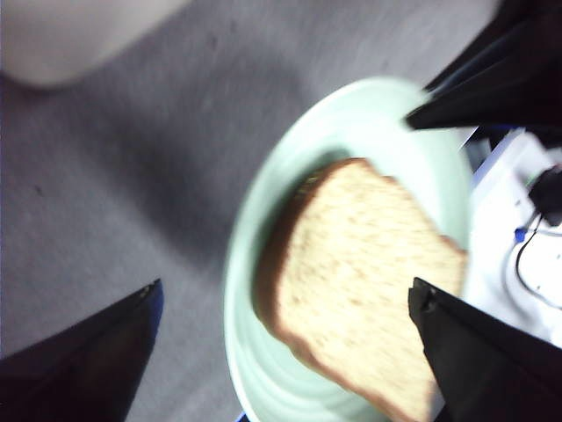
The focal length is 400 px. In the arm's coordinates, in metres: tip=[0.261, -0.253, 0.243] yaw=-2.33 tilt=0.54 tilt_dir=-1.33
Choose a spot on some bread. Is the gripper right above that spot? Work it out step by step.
Bread: at (348, 246)
Going straight down, the gripper lands at: (247, 279)
Gap right in the picture ≈ 0.058 m
Gap up in the picture ≈ 0.015 m
Picture right, in the arm's axes = (cos(yaw), sin(yaw)) = (cos(-2.33), sin(-2.33)) = (-0.688, -0.725)
Picture up, in the arm's axes = (-sin(yaw), cos(yaw)) = (0.725, -0.688)
Move = gap right × picture right + gap up × picture up = 0.058 × (-0.688, -0.725) + 0.015 × (0.725, -0.688) = (-0.029, -0.052) m
Goal = tip + move = (0.261, -0.253) + (-0.029, -0.052) = (0.232, -0.305) m
Length of the move = √((-0.029)² + (-0.052)²) = 0.060 m
Lined up (within 0.02 m)? 0.060 ≥ 0.02, so no
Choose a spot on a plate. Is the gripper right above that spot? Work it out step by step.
Plate: at (356, 122)
Going straight down, the gripper lands at: (247, 279)
Gap right in the picture ≈ 0.062 m
Gap up in the picture ≈ 0.085 m
Picture right, in the arm's axes = (cos(yaw), sin(yaw)) = (cos(-2.33), sin(-2.33)) = (-0.688, -0.725)
Picture up, in the arm's axes = (-sin(yaw), cos(yaw)) = (0.725, -0.688)
Move = gap right × picture right + gap up × picture up = 0.062 × (-0.688, -0.725) + 0.085 × (0.725, -0.688) = (0.019, -0.103) m
Goal = tip + move = (0.261, -0.253) + (0.019, -0.103) = (0.280, -0.356) m
Length of the move = √(0.019² + (-0.103)²) = 0.105 m
Lined up (within 0.02 m)? 0.105 ≥ 0.02, so no
